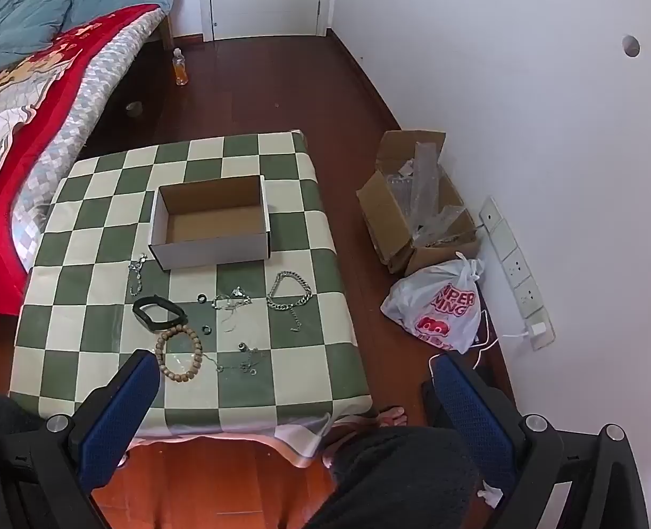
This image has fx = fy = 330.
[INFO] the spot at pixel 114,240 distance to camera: 50 cm.
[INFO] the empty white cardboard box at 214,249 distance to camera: 47 cm.
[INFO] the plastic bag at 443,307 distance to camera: 83 cm.
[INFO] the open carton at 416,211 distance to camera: 108 cm.
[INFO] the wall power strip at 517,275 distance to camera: 80 cm.
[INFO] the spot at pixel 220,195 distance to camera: 54 cm.
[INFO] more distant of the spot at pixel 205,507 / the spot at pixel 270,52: The spot at pixel 270,52.
